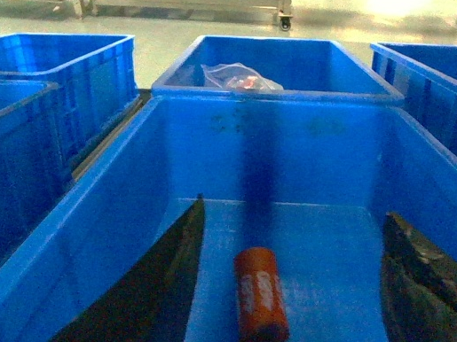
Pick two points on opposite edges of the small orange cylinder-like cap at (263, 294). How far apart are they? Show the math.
Real size ~ 4.2 cm
Endpoints: (238, 296), (282, 293)
Apparent size = sqrt((282 - 238)**2 + (296 - 293)**2) = 44 px
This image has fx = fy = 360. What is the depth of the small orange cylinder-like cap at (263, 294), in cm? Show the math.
Distance from the camera = focal length * real size / apparent size = 360 * 4.2 / 44 = 34.4 cm
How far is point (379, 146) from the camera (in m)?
0.48
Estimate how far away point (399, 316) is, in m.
0.08
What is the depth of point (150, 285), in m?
0.07
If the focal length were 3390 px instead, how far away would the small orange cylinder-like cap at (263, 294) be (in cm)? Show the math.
Distance from the camera = focal length * real size / apparent size = 3390 * 4.2 / 44 = 323.6 cm
